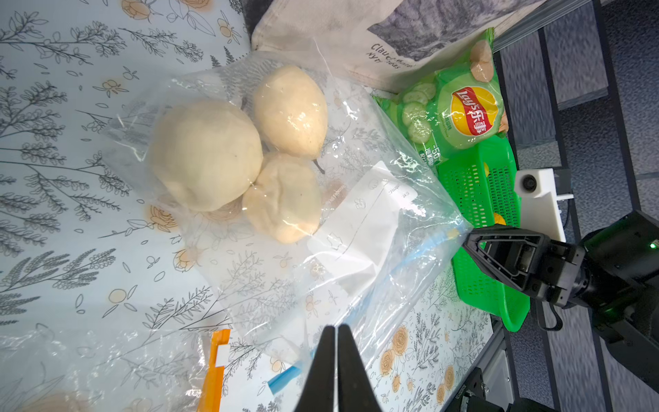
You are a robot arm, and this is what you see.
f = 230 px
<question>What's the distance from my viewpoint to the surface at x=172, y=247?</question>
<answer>I'd say 190 millimeters.</answer>
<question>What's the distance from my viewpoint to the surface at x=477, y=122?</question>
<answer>I'd say 367 millimeters.</answer>
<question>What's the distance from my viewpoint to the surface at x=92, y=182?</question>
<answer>I'd say 164 millimeters.</answer>
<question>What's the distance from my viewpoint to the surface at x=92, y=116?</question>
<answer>I'd say 168 millimeters.</answer>
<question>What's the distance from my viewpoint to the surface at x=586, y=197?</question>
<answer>I'd say 532 millimeters.</answer>
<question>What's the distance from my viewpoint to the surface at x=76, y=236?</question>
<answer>I'd say 156 millimeters.</answer>
